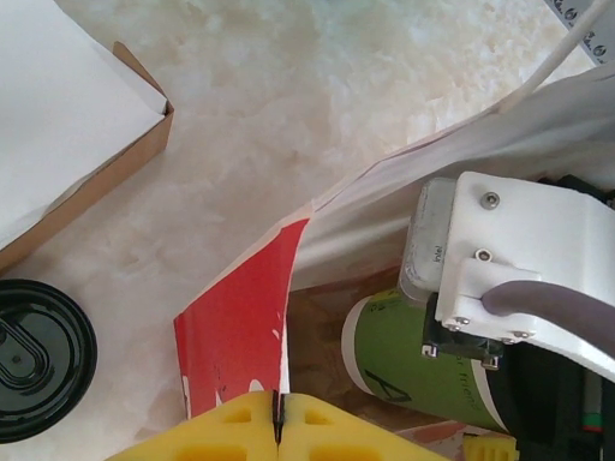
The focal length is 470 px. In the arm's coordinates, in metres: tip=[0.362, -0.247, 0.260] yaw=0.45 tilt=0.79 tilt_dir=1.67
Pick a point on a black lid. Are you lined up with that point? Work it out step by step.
Black lid: pixel (5, 359)
Going straight down, the gripper lands at: (158, 389)
Offset right in the picture ≈ -0.091 m
Offset up in the picture ≈ 0.017 m
Picture right, in the arm's axes = (cos(yaw), sin(yaw)) = (cos(0.45), sin(0.45)) = (0.900, 0.435)
Picture up, in the arm's axes = (-sin(yaw), cos(yaw)) = (-0.435, 0.900)
Move = offset right · picture right + offset up · picture up = -0.091 · (0.900, 0.435) + 0.017 · (-0.435, 0.900) = (-0.089, -0.024) m
Goal = tip + move = (0.362, -0.247) + (-0.089, -0.024) = (0.273, -0.271) m
Length of the move = √((-0.089)² + (-0.024)²) = 0.092 m
Lined up (within 0.02 m)? 0.092 ≥ 0.02, so no
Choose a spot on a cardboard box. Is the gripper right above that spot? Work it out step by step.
Cardboard box: pixel (78, 193)
Going straight down, the gripper lands at: (158, 389)
Offset right in the picture ≈ -0.060 m
Offset up in the picture ≈ 0.115 m
Picture right, in the arm's axes = (cos(yaw), sin(yaw)) = (cos(0.45), sin(0.45)) = (0.900, 0.435)
Picture up, in the arm's axes = (-sin(yaw), cos(yaw)) = (-0.435, 0.900)
Move = offset right · picture right + offset up · picture up = -0.060 · (0.900, 0.435) + 0.115 · (-0.435, 0.900) = (-0.104, 0.077) m
Goal = tip + move = (0.362, -0.247) + (-0.104, 0.077) = (0.258, -0.170) m
Length of the move = √((-0.104)² + 0.077²) = 0.129 m
Lined up (within 0.02 m)? 0.129 ≥ 0.02, so no
